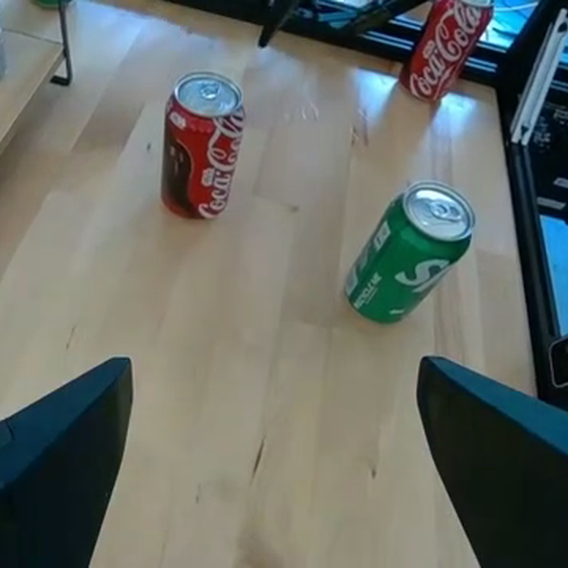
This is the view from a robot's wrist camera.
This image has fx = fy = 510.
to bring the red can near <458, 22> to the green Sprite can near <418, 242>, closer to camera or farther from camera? Closer.
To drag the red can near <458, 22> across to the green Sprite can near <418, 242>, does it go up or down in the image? Down.
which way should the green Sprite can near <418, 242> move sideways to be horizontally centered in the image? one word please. Left.
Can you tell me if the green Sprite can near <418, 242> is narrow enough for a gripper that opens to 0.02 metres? No.
